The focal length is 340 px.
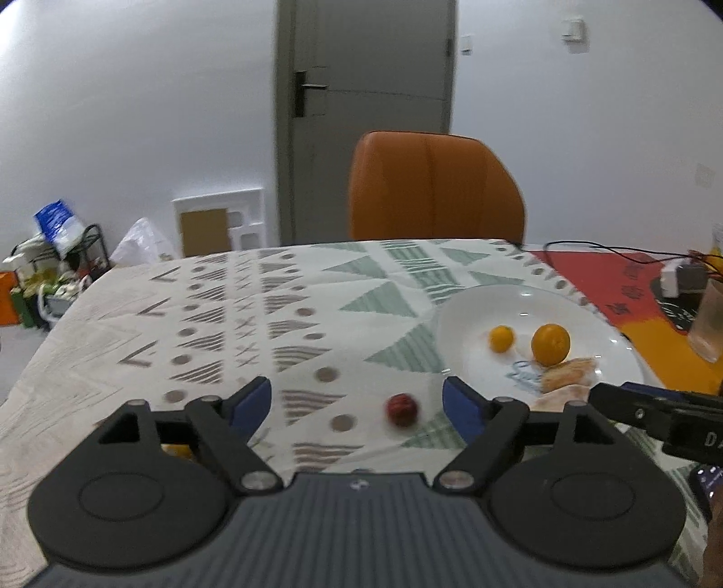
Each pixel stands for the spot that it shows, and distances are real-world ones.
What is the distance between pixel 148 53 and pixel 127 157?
0.541 meters

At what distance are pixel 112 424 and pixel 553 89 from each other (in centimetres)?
132.5

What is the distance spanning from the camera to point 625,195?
2.291ft

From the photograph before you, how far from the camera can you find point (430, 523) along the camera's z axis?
0.047 m

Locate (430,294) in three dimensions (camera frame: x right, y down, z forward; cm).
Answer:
(8.3, -0.9, 38.2)

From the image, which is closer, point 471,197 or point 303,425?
point 303,425

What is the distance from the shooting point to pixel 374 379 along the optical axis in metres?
0.270

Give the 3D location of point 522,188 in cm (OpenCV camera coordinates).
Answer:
(64.2, -44.5, 115.8)

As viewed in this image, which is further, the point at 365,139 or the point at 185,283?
the point at 365,139

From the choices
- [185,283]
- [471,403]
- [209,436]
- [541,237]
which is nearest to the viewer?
[209,436]

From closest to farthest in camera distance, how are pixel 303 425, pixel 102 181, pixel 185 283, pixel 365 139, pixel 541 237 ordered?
1. pixel 303 425
2. pixel 185 283
3. pixel 365 139
4. pixel 541 237
5. pixel 102 181

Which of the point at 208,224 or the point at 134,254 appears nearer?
the point at 134,254

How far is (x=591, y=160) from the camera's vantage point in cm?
79.5

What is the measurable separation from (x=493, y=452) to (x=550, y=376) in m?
0.233

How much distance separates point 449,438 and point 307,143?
1.552m

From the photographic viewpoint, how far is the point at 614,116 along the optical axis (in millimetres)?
647

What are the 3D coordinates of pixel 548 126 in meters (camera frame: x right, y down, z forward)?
(0.671, -0.621, 0.935)

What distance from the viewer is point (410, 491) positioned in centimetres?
5.6

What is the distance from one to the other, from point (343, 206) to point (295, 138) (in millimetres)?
433

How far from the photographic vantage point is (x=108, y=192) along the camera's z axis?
130.7 cm

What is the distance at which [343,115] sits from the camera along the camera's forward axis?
4.723ft

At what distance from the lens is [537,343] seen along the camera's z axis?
0.277 m

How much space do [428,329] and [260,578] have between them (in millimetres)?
307
